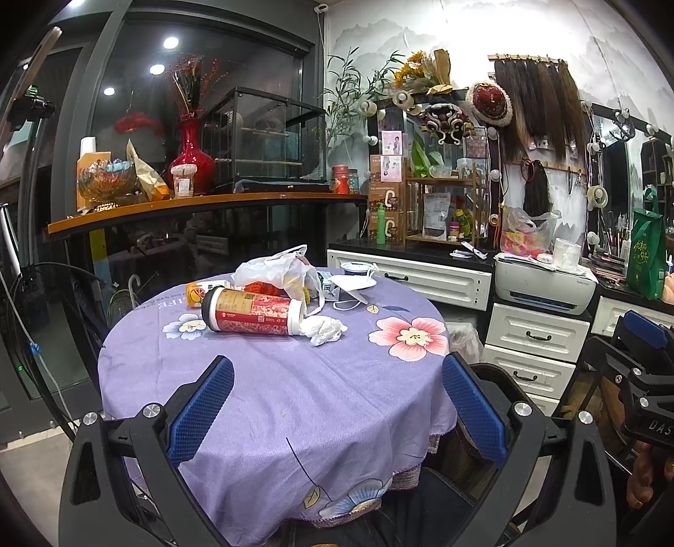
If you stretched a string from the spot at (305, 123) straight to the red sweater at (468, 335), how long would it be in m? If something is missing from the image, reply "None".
None
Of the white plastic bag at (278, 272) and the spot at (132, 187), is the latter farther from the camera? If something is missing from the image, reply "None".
Yep.
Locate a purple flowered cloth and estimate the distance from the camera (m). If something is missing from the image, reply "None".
(295, 400), 0.292 m
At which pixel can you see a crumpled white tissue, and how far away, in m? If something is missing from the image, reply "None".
(324, 330), 0.424 m
